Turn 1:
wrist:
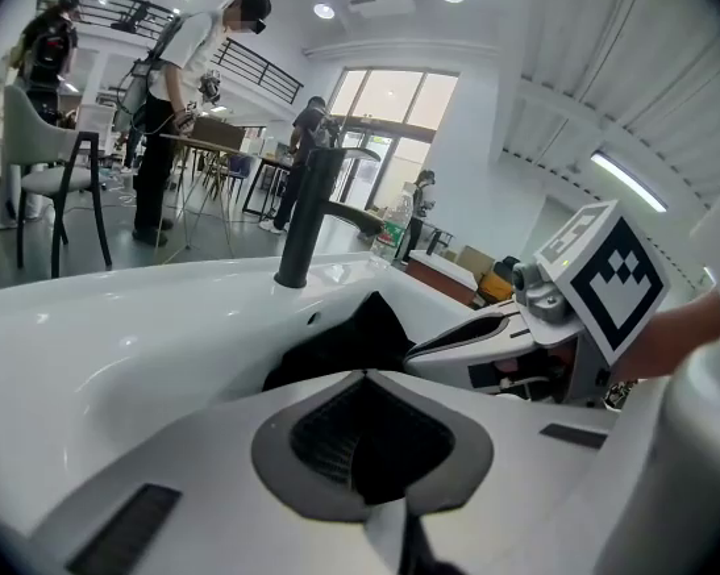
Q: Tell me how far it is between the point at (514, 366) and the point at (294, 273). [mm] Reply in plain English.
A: Best guess: 244 millimetres.
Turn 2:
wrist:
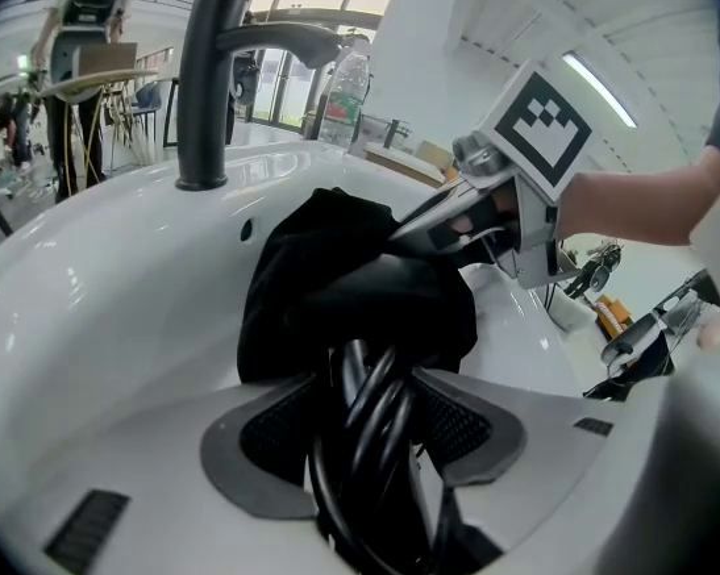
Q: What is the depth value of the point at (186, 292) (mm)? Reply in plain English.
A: 105 millimetres.
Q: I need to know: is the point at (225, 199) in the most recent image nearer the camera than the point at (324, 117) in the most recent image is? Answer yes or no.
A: Yes
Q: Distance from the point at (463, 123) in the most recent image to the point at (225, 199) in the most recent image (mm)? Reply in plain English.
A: I get 3781 millimetres.
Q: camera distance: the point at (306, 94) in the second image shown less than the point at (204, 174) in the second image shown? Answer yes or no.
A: No
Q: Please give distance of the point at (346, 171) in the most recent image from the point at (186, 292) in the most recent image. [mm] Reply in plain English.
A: About 301 millimetres.
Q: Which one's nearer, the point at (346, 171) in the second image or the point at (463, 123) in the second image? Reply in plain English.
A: the point at (346, 171) in the second image
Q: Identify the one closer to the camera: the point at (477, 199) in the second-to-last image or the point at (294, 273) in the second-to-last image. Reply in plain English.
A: The point at (294, 273) in the second-to-last image is nearer.
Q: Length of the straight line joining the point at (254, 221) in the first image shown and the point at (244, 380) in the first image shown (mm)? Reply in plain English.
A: The distance is about 2273 millimetres.
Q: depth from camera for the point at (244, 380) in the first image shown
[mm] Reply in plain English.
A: Its depth is about 178 millimetres.
